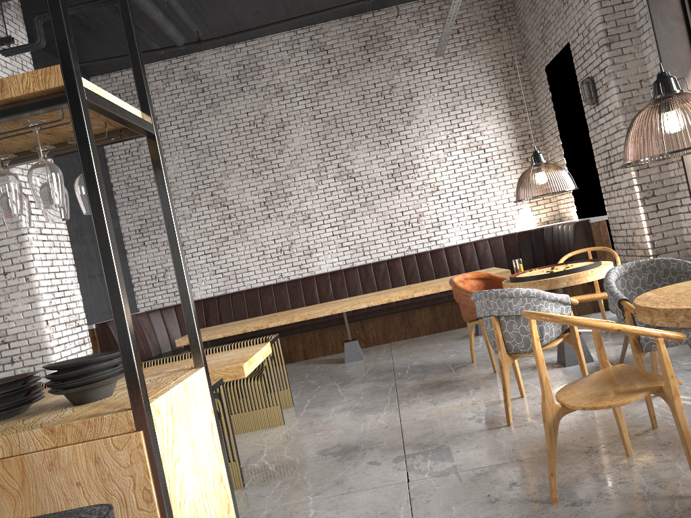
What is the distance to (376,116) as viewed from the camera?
9392 millimetres

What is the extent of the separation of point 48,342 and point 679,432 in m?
5.60

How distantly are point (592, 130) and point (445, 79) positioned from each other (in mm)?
3419

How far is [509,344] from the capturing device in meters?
4.01

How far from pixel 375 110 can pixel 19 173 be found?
5.21 meters

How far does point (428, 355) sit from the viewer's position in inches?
272

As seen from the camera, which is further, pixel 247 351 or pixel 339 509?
pixel 247 351

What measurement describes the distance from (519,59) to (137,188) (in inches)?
250

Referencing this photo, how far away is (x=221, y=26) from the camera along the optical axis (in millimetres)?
8773

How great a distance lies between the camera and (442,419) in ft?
14.5

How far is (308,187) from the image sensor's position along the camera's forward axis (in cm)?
945

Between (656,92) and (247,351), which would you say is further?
(247,351)

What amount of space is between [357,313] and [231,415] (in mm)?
3433

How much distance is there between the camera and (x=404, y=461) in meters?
3.73

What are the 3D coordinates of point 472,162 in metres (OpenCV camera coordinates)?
(1.98, -1.32, 9.32)

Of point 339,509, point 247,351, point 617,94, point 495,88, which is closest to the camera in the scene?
point 339,509

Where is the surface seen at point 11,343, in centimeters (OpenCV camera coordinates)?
(-336, 98, 602)

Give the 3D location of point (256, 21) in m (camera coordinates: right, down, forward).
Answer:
(-1.32, -3.33, 8.84)

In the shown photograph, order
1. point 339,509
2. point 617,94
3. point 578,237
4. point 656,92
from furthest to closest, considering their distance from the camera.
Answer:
point 578,237 → point 617,94 → point 339,509 → point 656,92

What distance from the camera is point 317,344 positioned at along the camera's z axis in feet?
27.7

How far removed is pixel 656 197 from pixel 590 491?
147 inches

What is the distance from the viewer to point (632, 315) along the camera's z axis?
3.46m

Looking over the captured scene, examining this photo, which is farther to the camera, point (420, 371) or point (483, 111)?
point (483, 111)
